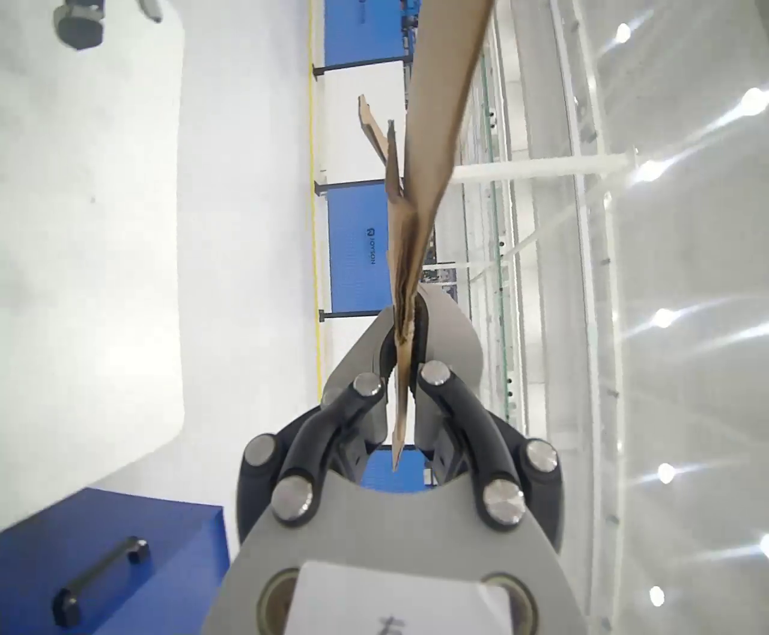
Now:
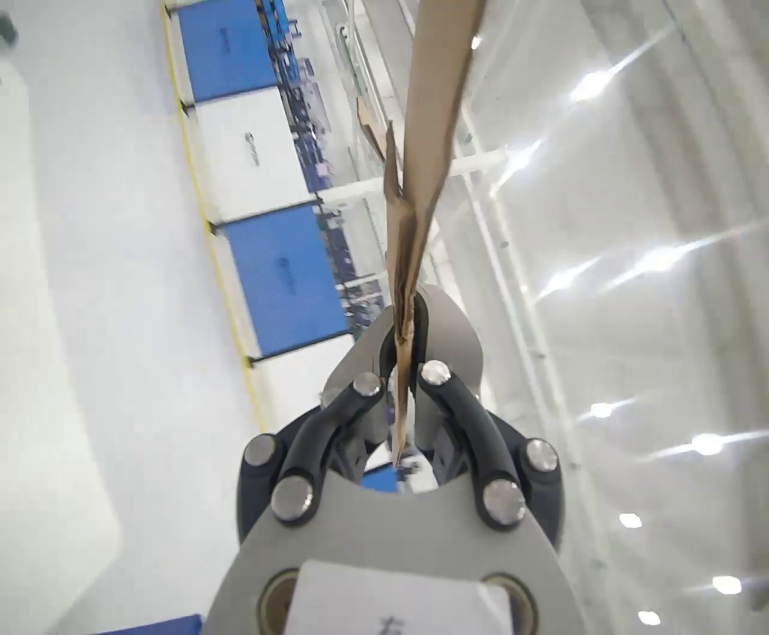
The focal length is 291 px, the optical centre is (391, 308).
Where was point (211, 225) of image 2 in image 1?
[316, 185]
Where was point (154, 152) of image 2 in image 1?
[278, 109]
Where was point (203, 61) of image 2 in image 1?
[337, 27]
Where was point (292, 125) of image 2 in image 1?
[407, 100]
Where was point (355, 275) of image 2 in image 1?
[435, 260]
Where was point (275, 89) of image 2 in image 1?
[399, 63]
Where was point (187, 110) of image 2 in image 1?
[317, 74]
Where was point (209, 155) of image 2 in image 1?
[325, 119]
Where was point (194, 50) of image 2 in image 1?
[331, 15]
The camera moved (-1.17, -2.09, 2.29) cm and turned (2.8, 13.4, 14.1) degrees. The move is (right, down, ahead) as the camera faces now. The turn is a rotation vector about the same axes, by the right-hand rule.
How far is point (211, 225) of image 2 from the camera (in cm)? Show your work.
In image 1: (316, 185)
Lens distortion: too large to triangulate
Depth by eye ~ 309.5 cm
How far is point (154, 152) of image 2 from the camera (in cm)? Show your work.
In image 1: (278, 109)
Lens distortion: too large to triangulate
Depth by eye ~ 232.2 cm
